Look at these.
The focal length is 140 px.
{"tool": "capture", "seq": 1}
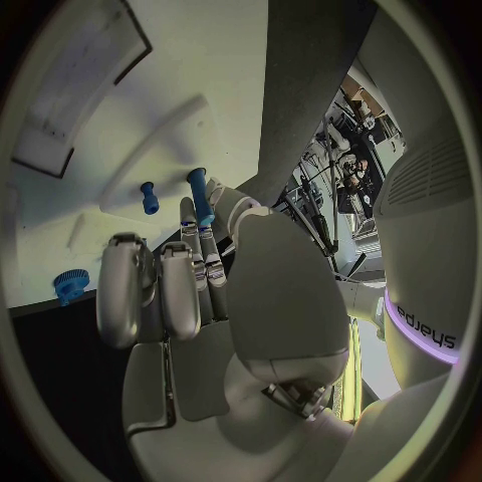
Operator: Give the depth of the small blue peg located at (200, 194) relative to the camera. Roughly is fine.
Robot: 12 centimeters
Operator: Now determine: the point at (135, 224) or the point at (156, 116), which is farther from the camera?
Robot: The point at (135, 224)
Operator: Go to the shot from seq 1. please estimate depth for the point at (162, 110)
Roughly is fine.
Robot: 6 centimeters
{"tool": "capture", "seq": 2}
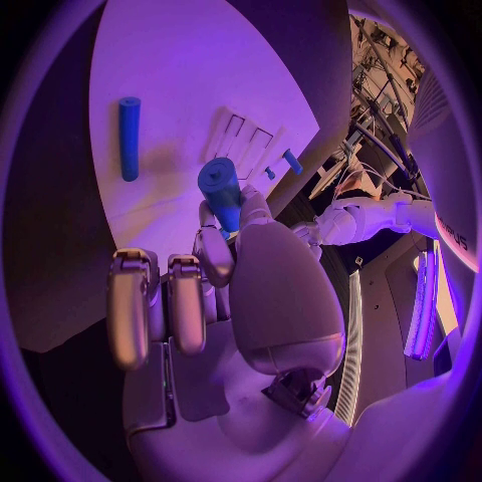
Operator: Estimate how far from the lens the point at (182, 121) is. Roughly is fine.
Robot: 9 centimeters
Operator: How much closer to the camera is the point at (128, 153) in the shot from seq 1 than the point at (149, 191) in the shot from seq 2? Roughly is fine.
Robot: 5 centimeters
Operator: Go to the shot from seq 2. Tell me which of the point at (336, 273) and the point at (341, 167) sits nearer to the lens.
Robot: The point at (341, 167)
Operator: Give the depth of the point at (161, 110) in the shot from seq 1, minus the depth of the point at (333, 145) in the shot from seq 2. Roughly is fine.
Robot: -37 centimeters
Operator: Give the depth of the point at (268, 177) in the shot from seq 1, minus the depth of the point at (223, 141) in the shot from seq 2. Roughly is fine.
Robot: 16 centimeters
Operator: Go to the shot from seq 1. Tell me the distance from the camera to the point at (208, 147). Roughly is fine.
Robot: 11 centimeters
